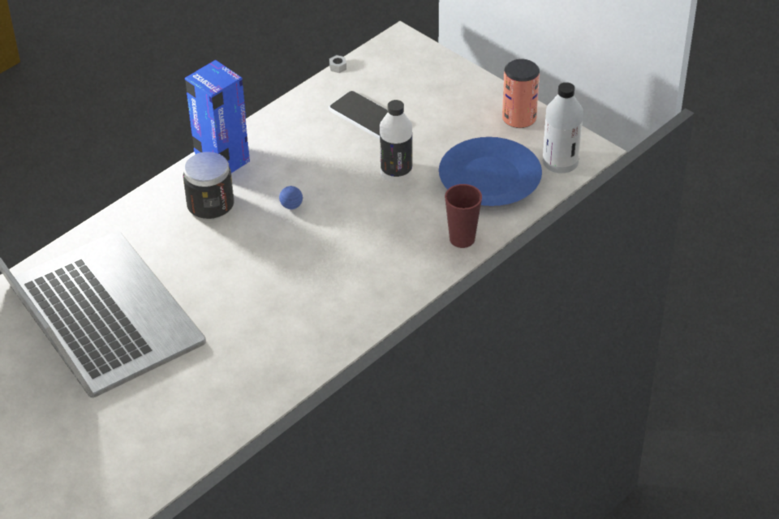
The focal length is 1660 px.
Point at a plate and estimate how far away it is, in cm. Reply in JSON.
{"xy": [492, 169], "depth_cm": 307.6}
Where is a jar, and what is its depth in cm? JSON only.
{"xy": [208, 185], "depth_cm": 293.5}
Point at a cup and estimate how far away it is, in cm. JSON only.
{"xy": [462, 214], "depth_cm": 286.5}
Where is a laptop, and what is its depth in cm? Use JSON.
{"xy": [105, 313], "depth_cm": 281.5}
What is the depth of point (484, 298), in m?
2.704
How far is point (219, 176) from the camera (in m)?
2.935
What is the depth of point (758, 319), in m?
4.075
